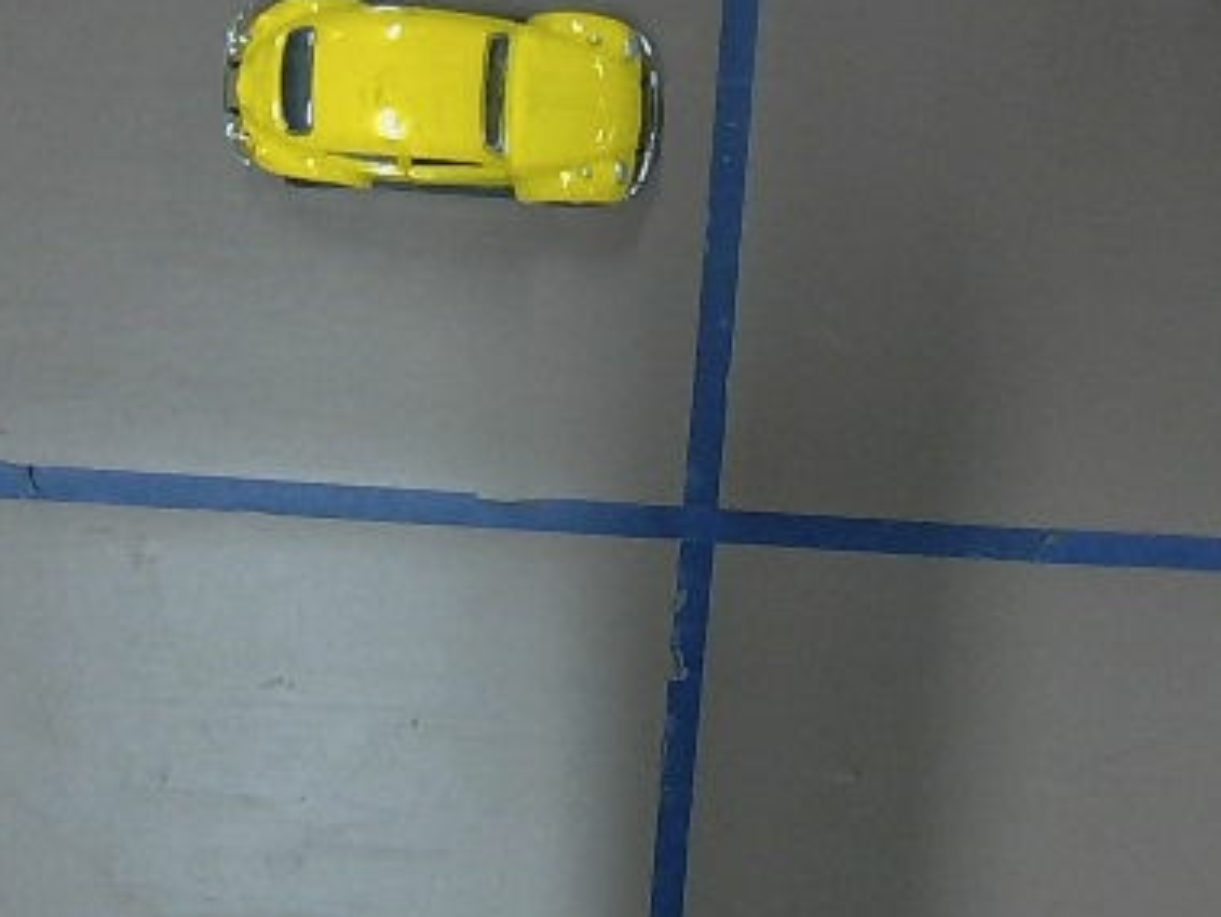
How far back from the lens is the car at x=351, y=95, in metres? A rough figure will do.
Roughly 0.38 m from the viewpoint.
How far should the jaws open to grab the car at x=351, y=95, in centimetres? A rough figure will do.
I'd put it at 4 cm.
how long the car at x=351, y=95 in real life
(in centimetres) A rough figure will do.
About 11 cm.
